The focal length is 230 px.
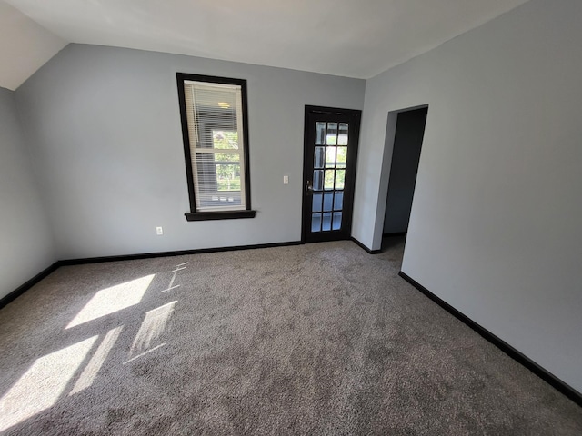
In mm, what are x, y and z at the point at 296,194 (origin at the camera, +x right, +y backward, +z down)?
(78, -3545, -362)

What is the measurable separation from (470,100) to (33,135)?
14.6 feet

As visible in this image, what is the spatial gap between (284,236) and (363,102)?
242 cm

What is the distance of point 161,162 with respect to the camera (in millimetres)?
2908

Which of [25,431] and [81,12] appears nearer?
[25,431]

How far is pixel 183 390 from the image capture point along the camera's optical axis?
1.48 meters

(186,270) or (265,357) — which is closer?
(265,357)

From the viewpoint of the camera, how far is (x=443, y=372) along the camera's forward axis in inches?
64.1

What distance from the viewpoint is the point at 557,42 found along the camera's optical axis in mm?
1438

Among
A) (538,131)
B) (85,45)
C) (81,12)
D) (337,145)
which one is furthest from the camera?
(337,145)

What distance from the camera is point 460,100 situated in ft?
6.78

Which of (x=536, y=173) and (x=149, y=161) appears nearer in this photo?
(x=536, y=173)

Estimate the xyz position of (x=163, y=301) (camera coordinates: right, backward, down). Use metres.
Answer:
(-1.32, -2.34, 0.86)

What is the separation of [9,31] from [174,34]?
127cm

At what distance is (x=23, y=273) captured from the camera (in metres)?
2.41

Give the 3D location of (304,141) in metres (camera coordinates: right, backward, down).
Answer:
(0.19, -3.35, -1.13)

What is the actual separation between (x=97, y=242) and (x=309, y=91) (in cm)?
350

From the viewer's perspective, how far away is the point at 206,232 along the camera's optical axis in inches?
131

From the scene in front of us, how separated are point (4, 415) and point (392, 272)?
3453 millimetres

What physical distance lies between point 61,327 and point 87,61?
107 inches

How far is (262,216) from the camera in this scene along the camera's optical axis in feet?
11.4

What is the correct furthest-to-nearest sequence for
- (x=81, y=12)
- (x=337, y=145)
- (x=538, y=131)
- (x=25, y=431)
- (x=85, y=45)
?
(x=337, y=145), (x=85, y=45), (x=81, y=12), (x=538, y=131), (x=25, y=431)

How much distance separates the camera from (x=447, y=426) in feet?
4.28
